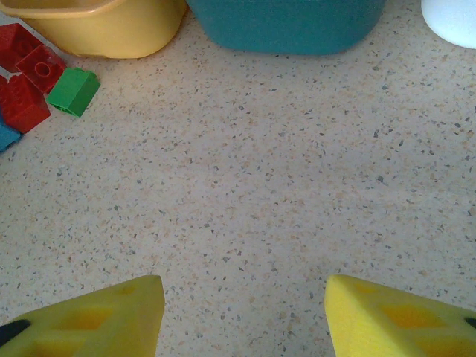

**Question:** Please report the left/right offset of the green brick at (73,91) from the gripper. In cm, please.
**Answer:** 15 left

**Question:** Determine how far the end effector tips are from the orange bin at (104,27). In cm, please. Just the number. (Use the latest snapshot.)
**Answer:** 23

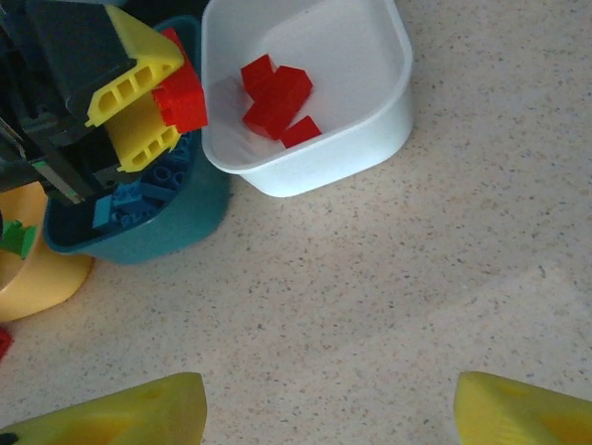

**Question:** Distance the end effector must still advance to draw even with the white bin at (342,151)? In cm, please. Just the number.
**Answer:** 20

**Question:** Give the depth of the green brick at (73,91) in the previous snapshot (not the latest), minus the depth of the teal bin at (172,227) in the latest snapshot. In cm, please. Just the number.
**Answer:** -5

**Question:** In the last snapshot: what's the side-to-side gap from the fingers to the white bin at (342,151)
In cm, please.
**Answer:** 1 right

